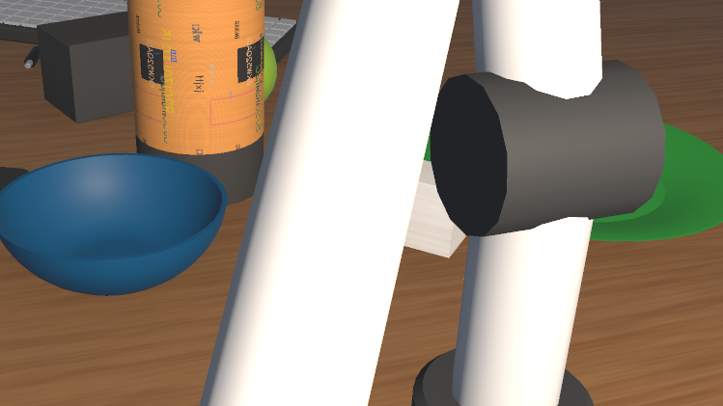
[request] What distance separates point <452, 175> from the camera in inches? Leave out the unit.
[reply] 14.8
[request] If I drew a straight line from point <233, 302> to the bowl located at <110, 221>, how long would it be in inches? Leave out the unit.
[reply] 13.8
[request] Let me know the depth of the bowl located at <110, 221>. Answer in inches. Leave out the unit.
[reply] 23.7
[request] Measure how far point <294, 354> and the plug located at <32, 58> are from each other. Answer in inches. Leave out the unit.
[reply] 27.0
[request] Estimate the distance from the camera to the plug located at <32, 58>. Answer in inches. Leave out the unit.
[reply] 33.8
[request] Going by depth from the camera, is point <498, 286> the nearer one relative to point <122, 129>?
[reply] yes
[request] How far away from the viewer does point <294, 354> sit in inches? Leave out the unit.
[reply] 10.1
